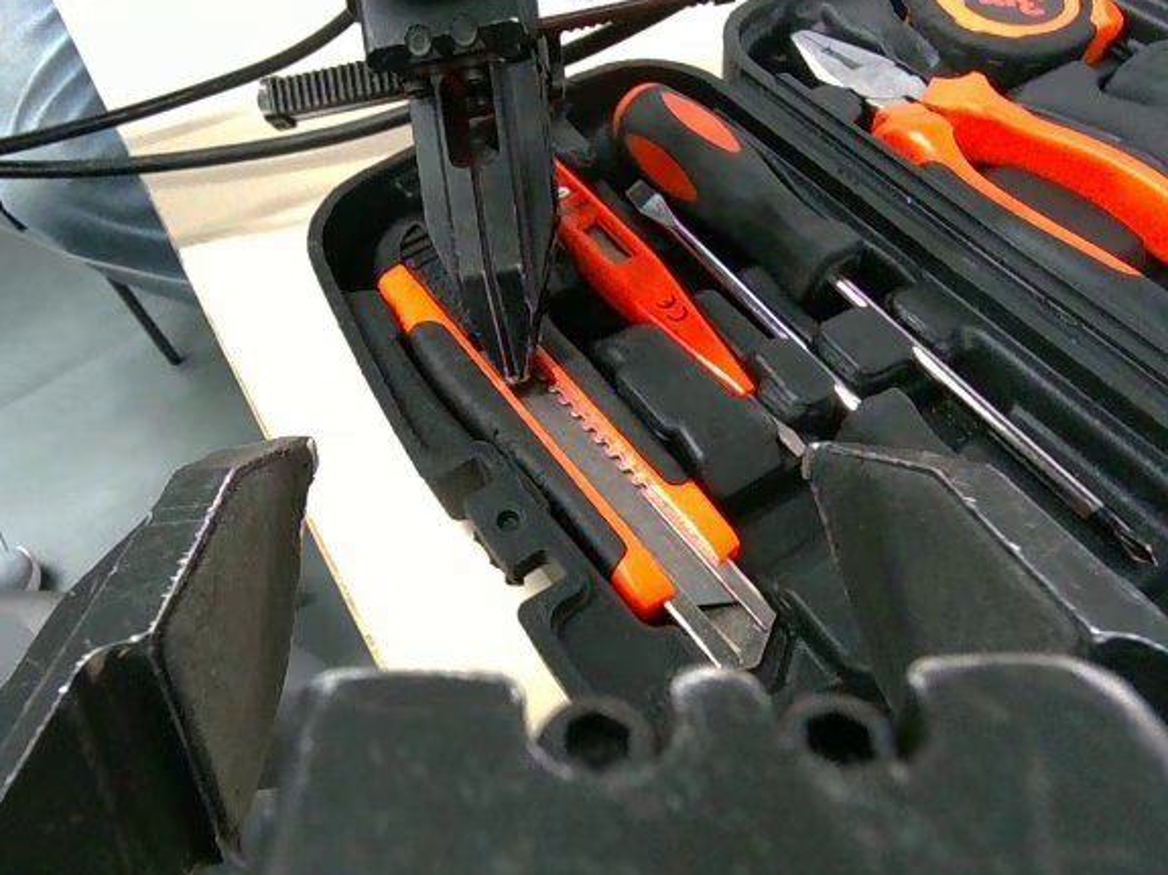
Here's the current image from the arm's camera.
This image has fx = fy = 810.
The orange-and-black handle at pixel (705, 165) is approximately 2.5 cm in width.
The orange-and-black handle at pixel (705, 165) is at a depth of 23.0 cm.
